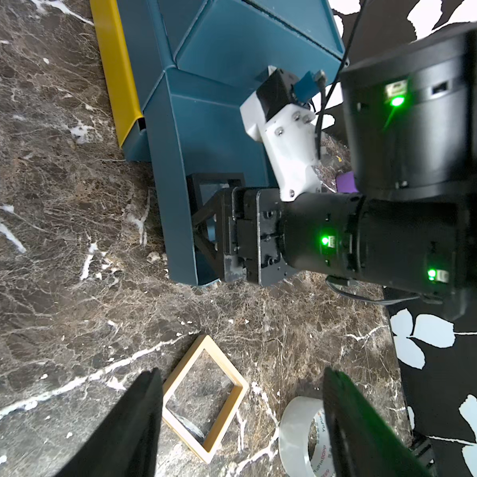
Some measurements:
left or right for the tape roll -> right
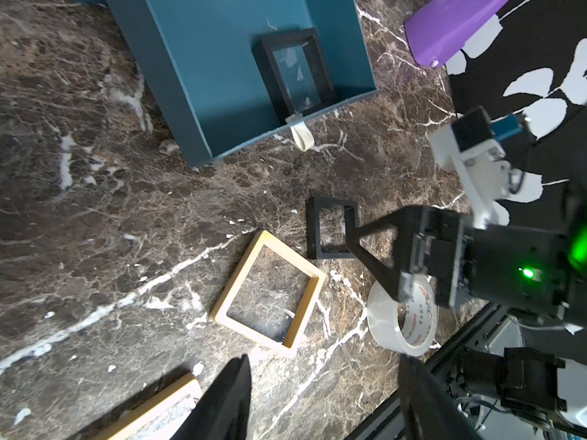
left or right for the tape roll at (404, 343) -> right
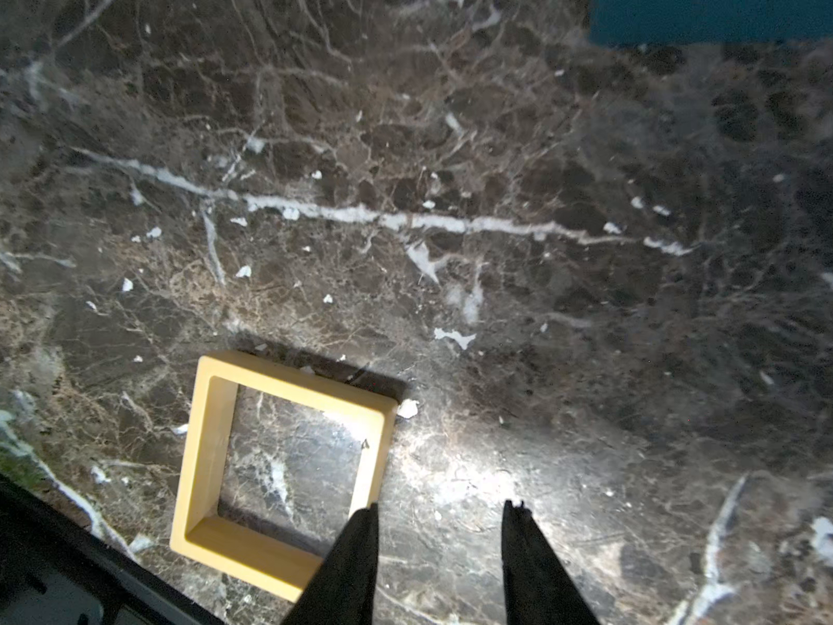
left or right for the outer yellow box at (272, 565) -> left
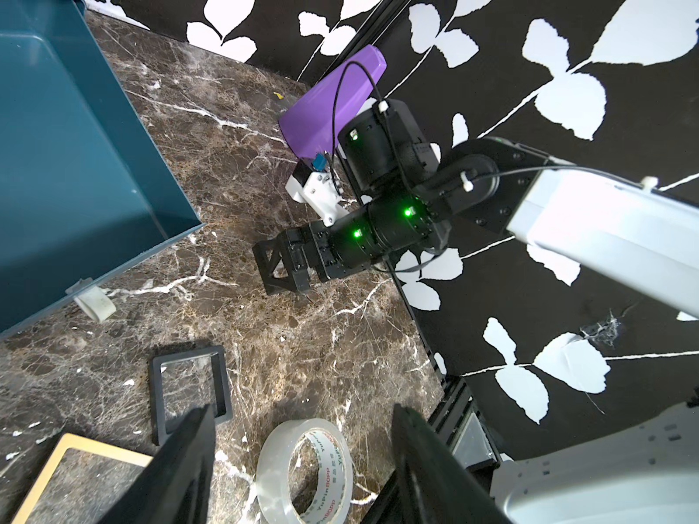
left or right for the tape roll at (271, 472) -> left
